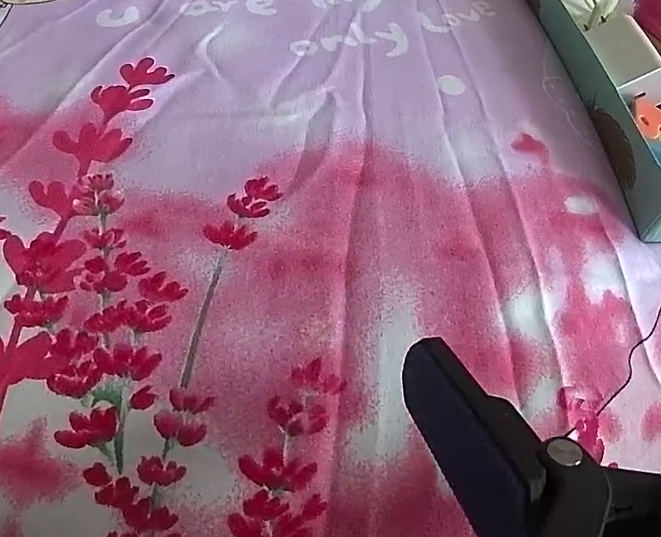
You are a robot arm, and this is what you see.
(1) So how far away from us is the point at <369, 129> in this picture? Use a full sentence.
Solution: The point at <369, 129> lies at roughly 0.203 meters from the camera.
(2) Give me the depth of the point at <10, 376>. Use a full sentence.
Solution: Looking through the camera, the point at <10, 376> is about 0.127 meters away.
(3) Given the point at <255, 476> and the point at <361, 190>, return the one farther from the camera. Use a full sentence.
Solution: Of the point at <255, 476> and the point at <361, 190>, the more remote from the camera is the point at <361, 190>.
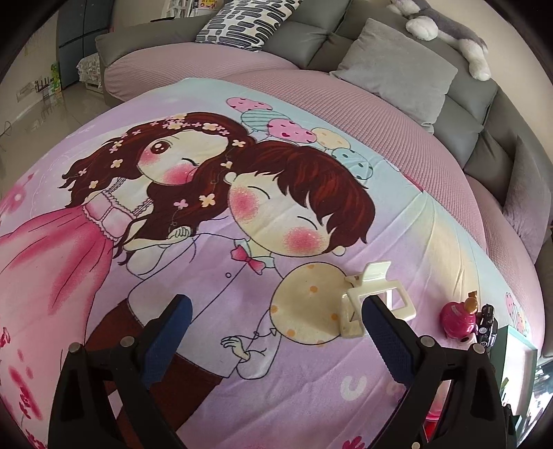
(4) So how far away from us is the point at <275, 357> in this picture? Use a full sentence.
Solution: The point at <275, 357> lies at roughly 0.117 meters from the camera.
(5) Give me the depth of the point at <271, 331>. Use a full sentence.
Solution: Looking through the camera, the point at <271, 331> is about 0.126 meters away.
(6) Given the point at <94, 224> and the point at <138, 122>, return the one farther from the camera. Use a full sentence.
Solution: Of the point at <94, 224> and the point at <138, 122>, the more remote from the camera is the point at <138, 122>.
